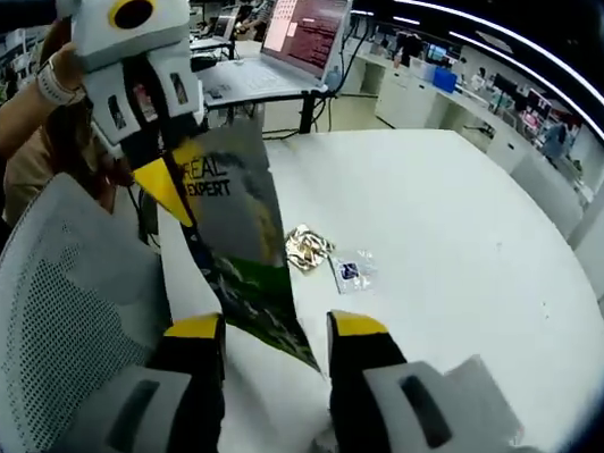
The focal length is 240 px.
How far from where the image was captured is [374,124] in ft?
8.466

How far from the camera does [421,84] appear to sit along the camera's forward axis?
79.38 inches

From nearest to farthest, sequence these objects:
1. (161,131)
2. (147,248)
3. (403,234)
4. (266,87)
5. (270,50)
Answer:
(161,131) < (147,248) < (403,234) < (266,87) < (270,50)

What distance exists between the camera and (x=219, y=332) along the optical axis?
93 mm

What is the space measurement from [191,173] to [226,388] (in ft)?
0.669

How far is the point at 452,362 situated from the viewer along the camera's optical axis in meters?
0.226

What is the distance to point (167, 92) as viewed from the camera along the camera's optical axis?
0.114 m

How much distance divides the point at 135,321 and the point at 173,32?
0.835 feet

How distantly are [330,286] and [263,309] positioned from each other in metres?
0.172

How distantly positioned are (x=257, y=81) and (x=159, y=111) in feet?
1.316

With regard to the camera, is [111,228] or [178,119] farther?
[111,228]

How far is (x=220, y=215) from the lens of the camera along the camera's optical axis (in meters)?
0.110

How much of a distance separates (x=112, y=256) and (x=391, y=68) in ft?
10.203

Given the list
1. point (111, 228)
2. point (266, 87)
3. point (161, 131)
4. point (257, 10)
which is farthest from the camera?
point (257, 10)

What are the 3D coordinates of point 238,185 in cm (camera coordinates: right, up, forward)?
(-2.5, 1.6, 9.2)

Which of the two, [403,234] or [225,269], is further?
[403,234]

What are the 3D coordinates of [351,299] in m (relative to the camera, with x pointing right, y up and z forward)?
(0.061, -0.089, 0.280)

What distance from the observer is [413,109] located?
2.237m

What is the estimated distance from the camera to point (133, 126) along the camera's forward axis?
0.348ft

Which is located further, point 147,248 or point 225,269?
point 147,248

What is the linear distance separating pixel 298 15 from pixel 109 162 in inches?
24.52

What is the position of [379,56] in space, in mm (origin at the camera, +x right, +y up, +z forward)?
(1277, 2557, 2839)

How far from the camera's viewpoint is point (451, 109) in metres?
2.238
